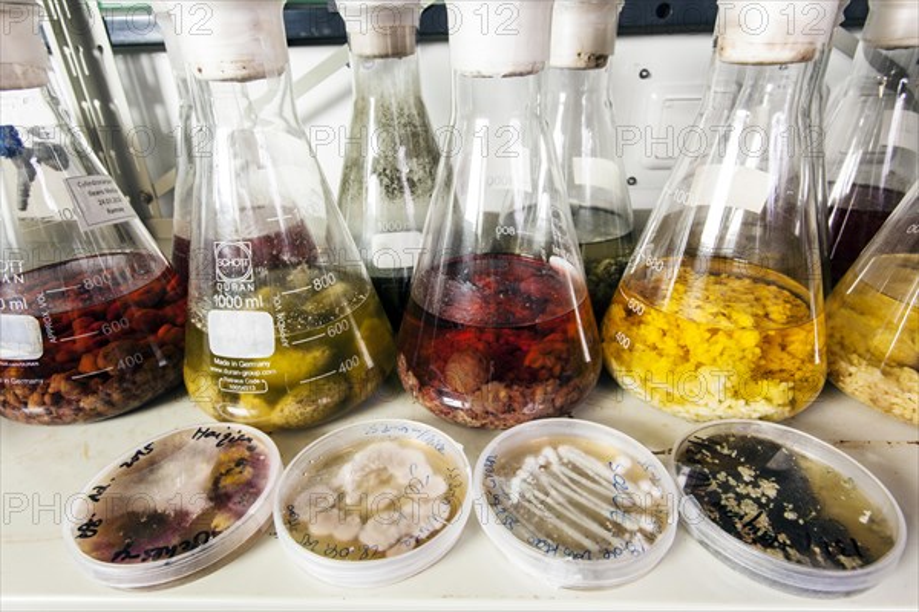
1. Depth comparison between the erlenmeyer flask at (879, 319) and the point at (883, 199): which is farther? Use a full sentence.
Of the erlenmeyer flask at (879, 319) and the point at (883, 199), the one with the larger depth is the point at (883, 199).
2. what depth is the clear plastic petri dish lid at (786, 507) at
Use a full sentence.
The camera sees the clear plastic petri dish lid at (786, 507) at a depth of 307 mm.
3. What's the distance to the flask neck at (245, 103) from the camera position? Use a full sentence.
The distance between the lens and the flask neck at (245, 103) is 332 mm.
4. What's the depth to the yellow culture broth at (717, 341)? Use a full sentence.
In camera coordinates, the yellow culture broth at (717, 341) has a depth of 341 mm.
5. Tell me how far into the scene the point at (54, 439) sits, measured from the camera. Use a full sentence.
The camera's distance to the point at (54, 439) comes out to 365 mm.
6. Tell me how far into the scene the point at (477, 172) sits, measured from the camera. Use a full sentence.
In this image, the depth of the point at (477, 172) is roughly 349 mm.
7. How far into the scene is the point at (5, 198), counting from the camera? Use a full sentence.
Relative to the camera, the point at (5, 198) sits at a depth of 353 mm.
